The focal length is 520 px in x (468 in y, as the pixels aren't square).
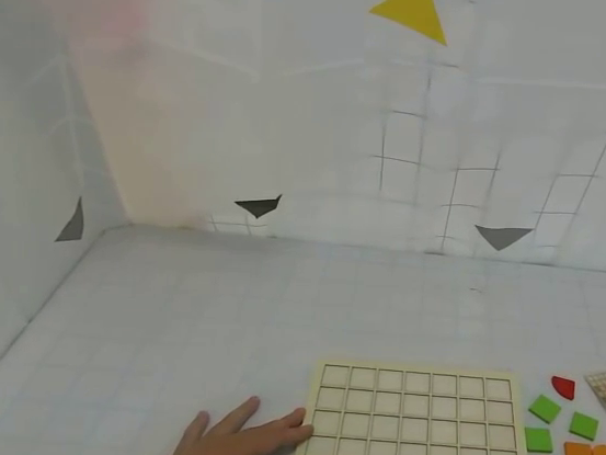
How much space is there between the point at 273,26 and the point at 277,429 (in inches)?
16.11

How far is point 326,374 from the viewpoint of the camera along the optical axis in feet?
1.793

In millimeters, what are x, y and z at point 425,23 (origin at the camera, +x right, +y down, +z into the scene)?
(112, -207, 485)

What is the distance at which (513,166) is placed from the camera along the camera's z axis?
57.2 centimetres

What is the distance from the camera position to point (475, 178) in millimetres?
594

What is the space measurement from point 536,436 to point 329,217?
15.28 inches

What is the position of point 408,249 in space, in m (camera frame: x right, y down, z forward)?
(0.142, 0.032, 0.700)

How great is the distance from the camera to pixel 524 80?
497 mm

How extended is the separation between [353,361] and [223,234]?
29.3 centimetres

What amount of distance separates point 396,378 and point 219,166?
1.122ft

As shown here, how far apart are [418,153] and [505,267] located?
0.226 meters

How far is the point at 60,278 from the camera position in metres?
0.678

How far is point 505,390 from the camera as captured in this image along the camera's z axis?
51.2 centimetres

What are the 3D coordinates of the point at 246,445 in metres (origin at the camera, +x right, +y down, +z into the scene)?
(-0.049, 0.207, 0.453)

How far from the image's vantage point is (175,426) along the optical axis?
1.688ft

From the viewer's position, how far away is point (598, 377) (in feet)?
1.687

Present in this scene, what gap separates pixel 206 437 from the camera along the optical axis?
49.6 cm

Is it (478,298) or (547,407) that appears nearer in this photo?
(547,407)

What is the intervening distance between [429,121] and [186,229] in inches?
15.11
